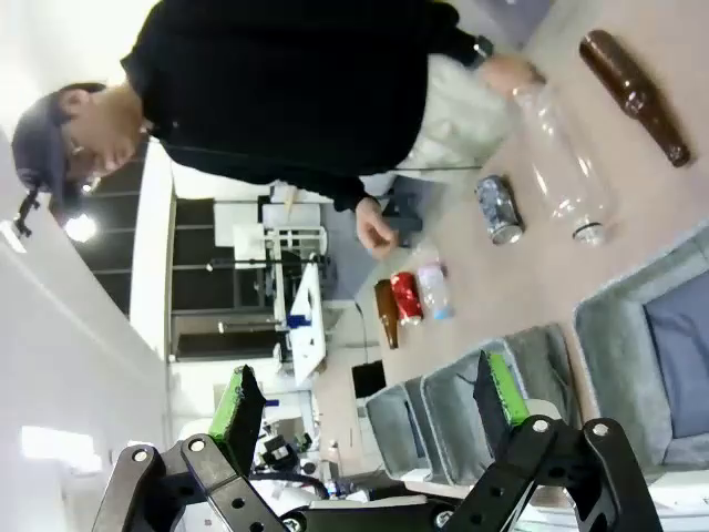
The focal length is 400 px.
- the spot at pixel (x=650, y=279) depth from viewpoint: 0.34 metres
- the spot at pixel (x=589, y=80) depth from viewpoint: 0.43 metres
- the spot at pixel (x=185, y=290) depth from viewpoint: 5.23 metres
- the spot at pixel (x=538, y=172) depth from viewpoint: 0.55 metres
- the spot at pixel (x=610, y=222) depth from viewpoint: 0.43 metres
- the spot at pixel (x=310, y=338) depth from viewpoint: 2.33 metres
